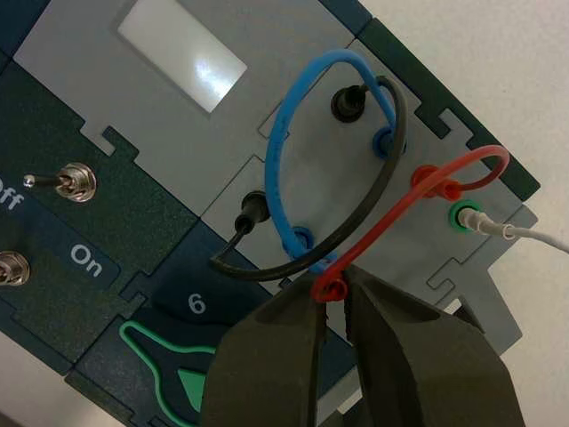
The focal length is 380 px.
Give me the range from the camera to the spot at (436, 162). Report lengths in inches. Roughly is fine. 6 in
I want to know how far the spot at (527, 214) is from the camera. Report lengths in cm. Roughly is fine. 16 cm
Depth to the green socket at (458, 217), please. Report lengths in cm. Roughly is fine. 16 cm
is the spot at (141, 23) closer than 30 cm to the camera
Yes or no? yes
